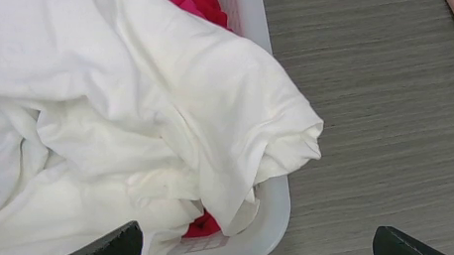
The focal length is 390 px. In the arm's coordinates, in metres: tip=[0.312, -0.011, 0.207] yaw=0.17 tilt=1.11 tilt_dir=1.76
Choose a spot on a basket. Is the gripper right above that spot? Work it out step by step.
Basket: pixel (278, 204)
Going straight down, the gripper lands at: (266, 248)
Offset right in the picture: about 0.008 m
Offset up in the picture: about 0.026 m
Picture right, in the arm's axes = (cos(yaw), sin(yaw)) = (cos(0.17), sin(0.17)) = (0.986, 0.169)
Picture up, in the arm's axes = (-sin(yaw), cos(yaw)) = (-0.169, 0.986)
Move = offset right * picture right + offset up * picture up = 0.008 * (0.986, 0.169) + 0.026 * (-0.169, 0.986) = (0.003, 0.027) m
Goal = tip + move = (0.312, -0.011) + (0.003, 0.027) = (0.315, 0.016) m
Length of the move = sqrt(0.003^2 + 0.027^2) = 0.027 m
Lined up (within 0.02 m)? 0.027 >= 0.02, so no
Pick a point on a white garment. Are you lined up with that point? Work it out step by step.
White garment: pixel (121, 113)
Going straight down, the gripper lands at: (266, 248)
Offset right in the picture: about -0.078 m
Offset up in the picture: about 0.070 m
Picture right, in the arm's axes = (cos(yaw), sin(yaw)) = (cos(0.17), sin(0.17)) = (0.986, 0.169)
Picture up, in the arm's axes = (-sin(yaw), cos(yaw)) = (-0.169, 0.986)
Move = offset right * picture right + offset up * picture up = -0.078 * (0.986, 0.169) + 0.070 * (-0.169, 0.986) = (-0.089, 0.056) m
Goal = tip + move = (0.312, -0.011) + (-0.089, 0.056) = (0.223, 0.045) m
Length of the move = sqrt((-0.089)^2 + 0.056^2) = 0.105 m
Lined up (within 0.02 m)? 0.105 >= 0.02, so no
